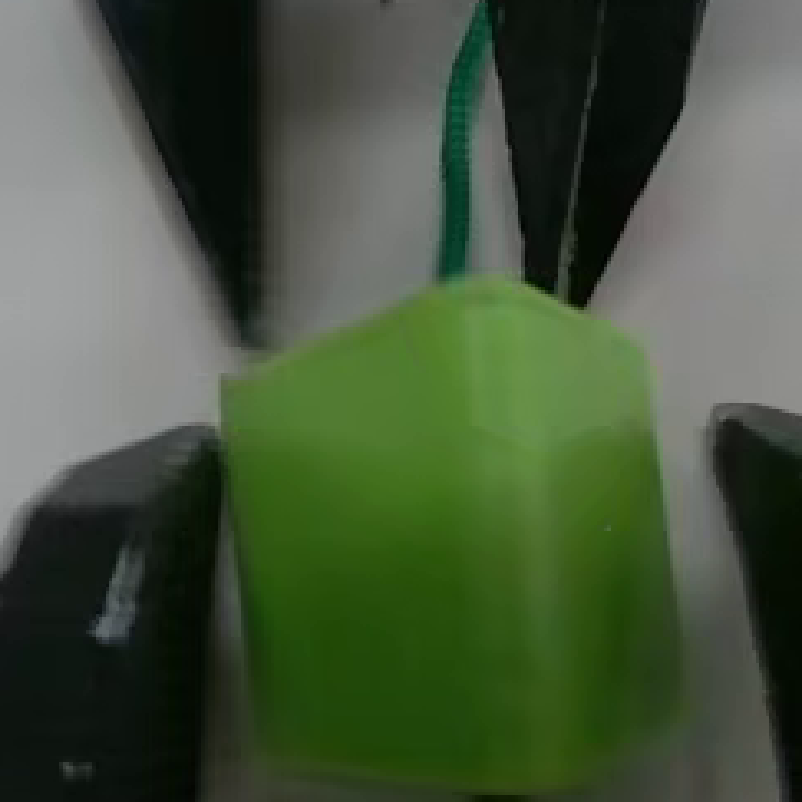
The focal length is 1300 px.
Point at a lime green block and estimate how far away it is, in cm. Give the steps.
Pixel: (447, 473)
Edges: (424, 294), (479, 789)
Size in pixels = sqrt((479 - 424)^2 + (789 - 294)^2) = 498 px
Physical size ≈ 3.0 cm
Depth = focal length * physical size / size in pixels = 1300 * 3.0 / 498 = 7.8 cm
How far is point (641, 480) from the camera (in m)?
0.09
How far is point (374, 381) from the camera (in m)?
0.08
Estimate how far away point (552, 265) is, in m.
0.10
